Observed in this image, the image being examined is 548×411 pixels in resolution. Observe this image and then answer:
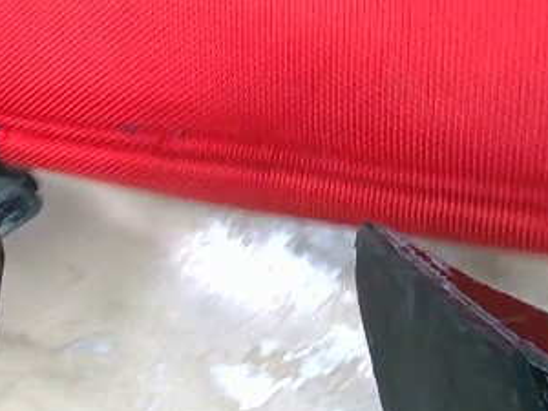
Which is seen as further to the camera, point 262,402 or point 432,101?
point 262,402

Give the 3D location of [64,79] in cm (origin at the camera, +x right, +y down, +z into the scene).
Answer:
(-5.4, -3.3, 18.1)

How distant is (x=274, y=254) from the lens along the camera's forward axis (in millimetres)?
270

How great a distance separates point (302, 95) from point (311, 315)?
0.400 ft

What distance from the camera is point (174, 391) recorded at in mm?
284

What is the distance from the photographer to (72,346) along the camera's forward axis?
0.977ft

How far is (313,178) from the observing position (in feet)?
0.544

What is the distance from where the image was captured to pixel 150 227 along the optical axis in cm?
28.6

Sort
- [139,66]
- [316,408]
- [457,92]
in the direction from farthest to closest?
[316,408] > [139,66] > [457,92]

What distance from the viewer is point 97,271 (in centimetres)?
29.4

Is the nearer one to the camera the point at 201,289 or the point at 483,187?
the point at 483,187

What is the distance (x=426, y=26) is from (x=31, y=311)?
219mm

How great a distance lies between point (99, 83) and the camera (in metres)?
0.178

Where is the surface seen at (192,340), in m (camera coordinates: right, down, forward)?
(-0.032, 0.052, 0.281)

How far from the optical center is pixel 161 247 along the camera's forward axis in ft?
0.933

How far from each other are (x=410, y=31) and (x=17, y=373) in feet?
0.768

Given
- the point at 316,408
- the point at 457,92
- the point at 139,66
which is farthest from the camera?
the point at 316,408

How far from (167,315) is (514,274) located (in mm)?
127

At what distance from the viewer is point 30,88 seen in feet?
0.607

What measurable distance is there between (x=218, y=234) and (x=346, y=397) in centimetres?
7.4

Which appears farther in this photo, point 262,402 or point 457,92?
point 262,402

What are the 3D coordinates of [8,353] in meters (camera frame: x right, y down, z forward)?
(-0.117, 0.065, 0.308)

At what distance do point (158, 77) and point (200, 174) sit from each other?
2.6 cm
